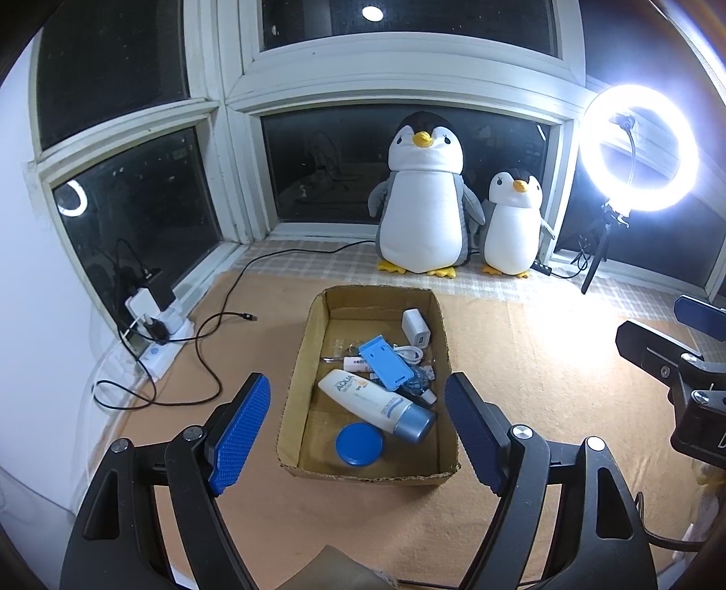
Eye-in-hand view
<question>please estimate depth for the bench at x=545, y=363
Measure in cm. Answer in JSON.</question>
<answer>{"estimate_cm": 34.3}</answer>
<question>How far away does the grey-blue cap at x=414, y=424 sit from the point where this was shot (cm)? Answer in JSON.</question>
<answer>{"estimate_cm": 26.4}</answer>
<question>For this image, determine the depth of the spot at pixel x=128, y=375. Measure in cm. Answer in JSON.</question>
<answer>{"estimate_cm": 32.7}</answer>
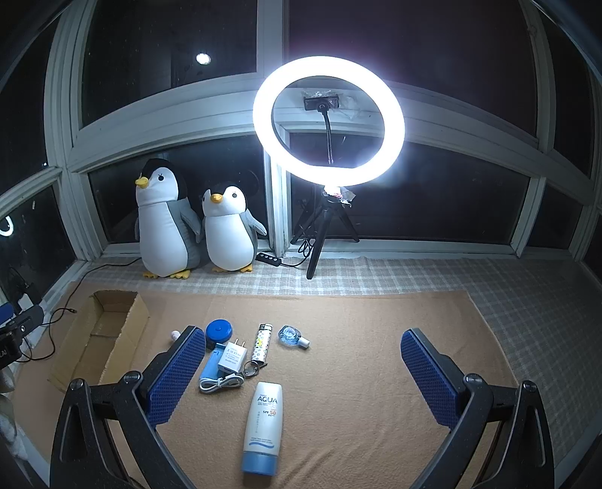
<question>please estimate depth for the tan mat at x=358, y=339
Measure in cm. Answer in JSON.</question>
<answer>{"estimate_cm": 39.3}</answer>
<question>How far away does the spot at pixel x=150, y=324 sit from the point where this was shot (cm)? Answer in JSON.</question>
<answer>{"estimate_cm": 40.5}</answer>
<question>For this image, determine the depth of the spot at pixel x=141, y=294. Measure in cm. Answer in JSON.</question>
<answer>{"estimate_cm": 47.7}</answer>
